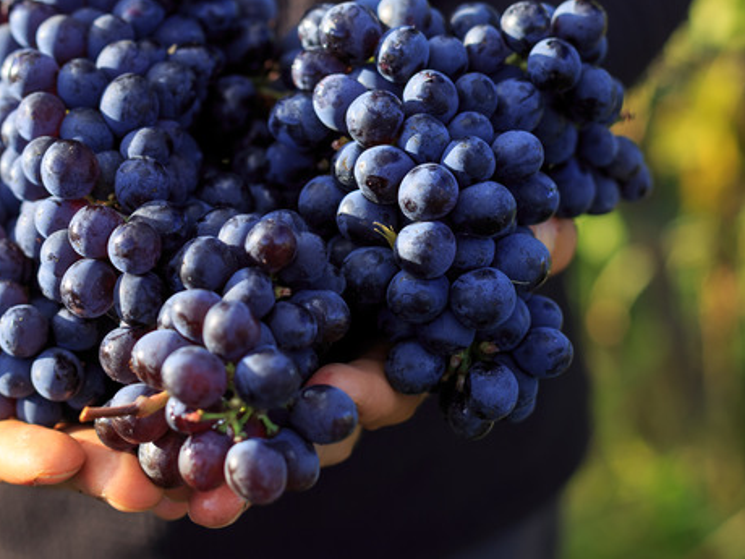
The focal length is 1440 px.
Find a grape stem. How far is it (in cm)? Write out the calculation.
Location: (127, 409)
Edges: (80, 417), (169, 397)
Apparent span = √((169 - 80)² + (417 - 397)²) = 91 px
Actual span ≈ 2.6 cm
Distance from the camera = focal length · actual span / apparent span = 1440 · 2.6 / 91 = 41.1 cm
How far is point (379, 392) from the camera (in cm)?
42.8
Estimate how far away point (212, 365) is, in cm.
39.6
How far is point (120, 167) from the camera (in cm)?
44.0
